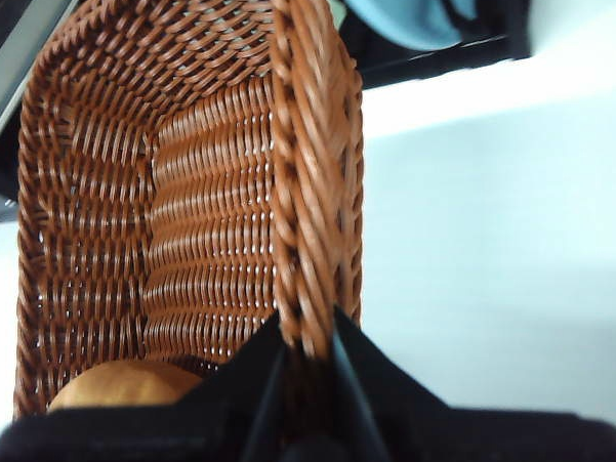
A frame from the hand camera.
* **camera depth of point (434, 357) (millimetres):** 312
* **point (174, 303) camera depth (millimetres):** 237
* **farther item, point (506, 92) vs point (283, 84):** point (506, 92)
* **camera depth of point (309, 9) (millimetres):** 119
* **estimated depth of point (237, 301) (millimetres):** 206
* **measured depth of point (562, 79) (millimetres):** 360
